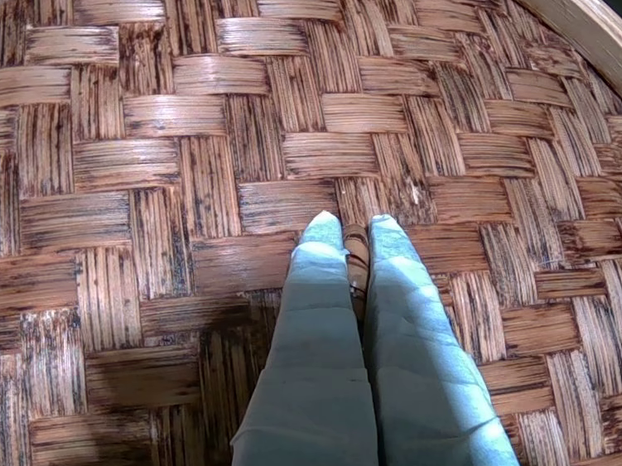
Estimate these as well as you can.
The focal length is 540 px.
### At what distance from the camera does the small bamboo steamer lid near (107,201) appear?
13.7 centimetres

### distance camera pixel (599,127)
16.9 centimetres

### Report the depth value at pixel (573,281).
15.6 centimetres

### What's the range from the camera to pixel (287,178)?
14.7 centimetres

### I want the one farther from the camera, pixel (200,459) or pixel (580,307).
pixel (580,307)

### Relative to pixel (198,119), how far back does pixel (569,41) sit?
2.7 centimetres

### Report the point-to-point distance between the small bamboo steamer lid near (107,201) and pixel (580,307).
13.4 centimetres

